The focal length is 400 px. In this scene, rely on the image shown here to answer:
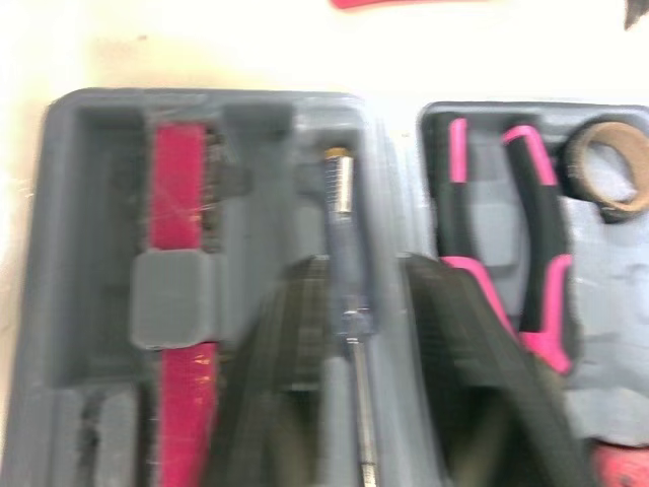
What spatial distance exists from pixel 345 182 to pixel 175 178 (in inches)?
2.23

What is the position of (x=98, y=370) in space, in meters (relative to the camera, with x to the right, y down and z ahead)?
(-0.070, 0.039, 0.120)

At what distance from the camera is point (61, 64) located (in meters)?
0.150

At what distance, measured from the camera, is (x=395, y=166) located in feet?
0.452

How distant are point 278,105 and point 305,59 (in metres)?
0.040

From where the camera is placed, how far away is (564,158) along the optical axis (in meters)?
0.154

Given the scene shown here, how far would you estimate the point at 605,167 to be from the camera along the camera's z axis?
0.509ft

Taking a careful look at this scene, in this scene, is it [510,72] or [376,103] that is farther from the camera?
[510,72]

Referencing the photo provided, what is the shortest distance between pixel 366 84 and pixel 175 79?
0.249 feet

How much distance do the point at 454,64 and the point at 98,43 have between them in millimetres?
146

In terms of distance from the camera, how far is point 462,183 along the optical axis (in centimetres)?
14.1

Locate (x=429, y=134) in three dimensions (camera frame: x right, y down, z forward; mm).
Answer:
(37, -40, 144)

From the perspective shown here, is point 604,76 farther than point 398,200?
Yes

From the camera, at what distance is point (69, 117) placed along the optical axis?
13.0 centimetres

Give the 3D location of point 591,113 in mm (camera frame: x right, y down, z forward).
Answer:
(106, -53, 157)

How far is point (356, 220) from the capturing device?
134 millimetres

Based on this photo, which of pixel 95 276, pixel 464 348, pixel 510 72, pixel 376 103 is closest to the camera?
pixel 464 348

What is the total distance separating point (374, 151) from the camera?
0.454ft

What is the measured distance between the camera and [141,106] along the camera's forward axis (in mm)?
133

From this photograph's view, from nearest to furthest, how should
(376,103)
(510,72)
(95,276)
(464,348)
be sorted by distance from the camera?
(464,348)
(95,276)
(376,103)
(510,72)

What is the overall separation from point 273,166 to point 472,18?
0.388ft

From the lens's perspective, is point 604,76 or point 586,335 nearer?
point 586,335

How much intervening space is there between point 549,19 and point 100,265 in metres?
0.217
